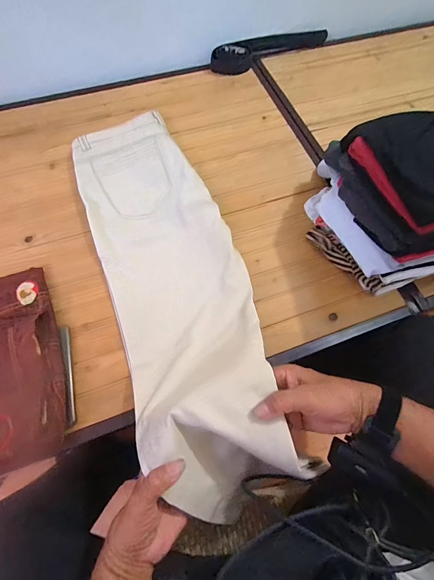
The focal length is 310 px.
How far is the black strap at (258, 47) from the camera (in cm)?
86.0
